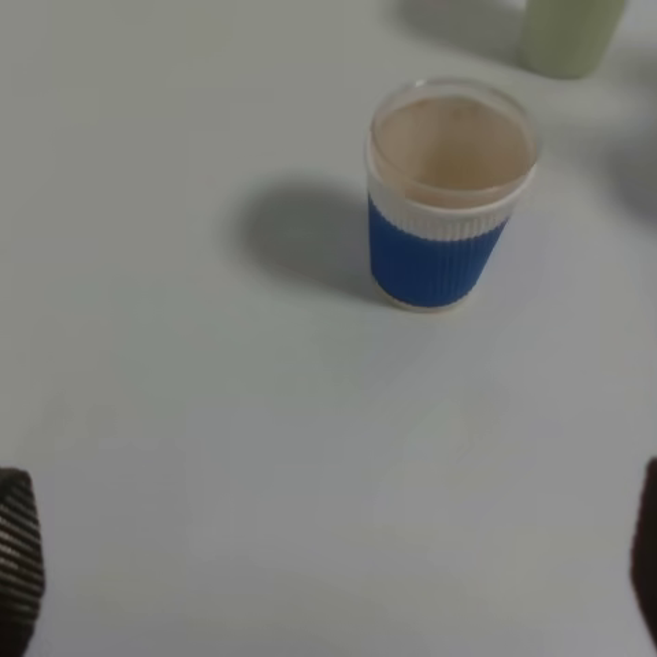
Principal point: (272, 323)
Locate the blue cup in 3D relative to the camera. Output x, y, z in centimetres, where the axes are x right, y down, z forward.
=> [4.4, -2.5, 22.8]
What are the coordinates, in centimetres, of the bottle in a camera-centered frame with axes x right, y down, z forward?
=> [10.7, -10.5, 30.5]
